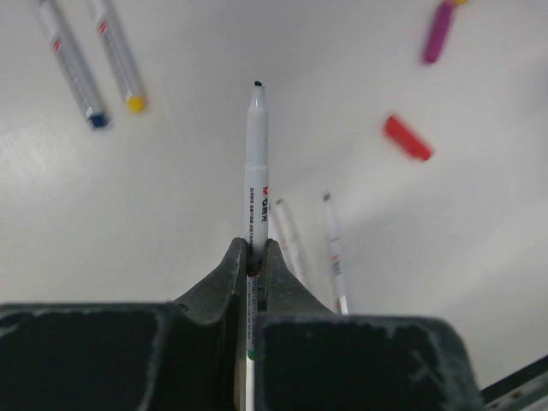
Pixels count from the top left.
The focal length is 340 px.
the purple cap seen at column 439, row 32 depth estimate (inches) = 9
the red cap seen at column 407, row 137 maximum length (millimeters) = 42
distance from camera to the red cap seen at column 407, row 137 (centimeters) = 24
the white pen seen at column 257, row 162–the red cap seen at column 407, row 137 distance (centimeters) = 15
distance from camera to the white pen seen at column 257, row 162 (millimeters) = 130
